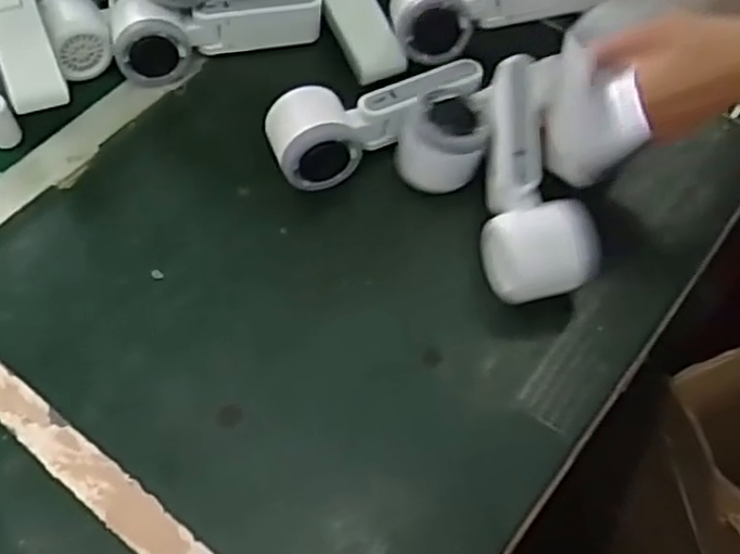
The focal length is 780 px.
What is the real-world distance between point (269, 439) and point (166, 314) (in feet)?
0.371

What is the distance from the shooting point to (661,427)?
67.9cm

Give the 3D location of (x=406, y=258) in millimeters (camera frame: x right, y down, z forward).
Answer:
(25, -13, 540)

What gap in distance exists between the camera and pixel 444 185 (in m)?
0.552

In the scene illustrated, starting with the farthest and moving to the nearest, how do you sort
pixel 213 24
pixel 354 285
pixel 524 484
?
1. pixel 213 24
2. pixel 354 285
3. pixel 524 484

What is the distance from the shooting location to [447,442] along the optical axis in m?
0.480

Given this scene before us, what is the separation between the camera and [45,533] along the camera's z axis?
43.4cm

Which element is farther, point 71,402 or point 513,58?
point 513,58

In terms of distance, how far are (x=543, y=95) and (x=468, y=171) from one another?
71 millimetres

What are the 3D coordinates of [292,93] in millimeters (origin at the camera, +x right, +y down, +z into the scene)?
(-55, -130, 552)

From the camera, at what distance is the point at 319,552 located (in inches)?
17.33

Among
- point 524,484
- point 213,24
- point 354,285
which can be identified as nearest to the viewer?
point 524,484

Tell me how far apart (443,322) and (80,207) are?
275 millimetres

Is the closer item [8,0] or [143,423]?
[143,423]

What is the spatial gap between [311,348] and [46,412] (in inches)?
6.71

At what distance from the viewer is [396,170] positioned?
57.4cm

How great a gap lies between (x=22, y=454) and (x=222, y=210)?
0.698ft

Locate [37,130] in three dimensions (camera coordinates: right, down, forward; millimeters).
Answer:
(-263, -116, 605)

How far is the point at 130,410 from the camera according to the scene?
48.0 centimetres

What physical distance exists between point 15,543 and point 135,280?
7.21 inches

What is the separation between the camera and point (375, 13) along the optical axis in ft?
2.054

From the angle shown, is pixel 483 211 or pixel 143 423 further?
pixel 483 211

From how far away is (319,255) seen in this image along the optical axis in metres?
0.543
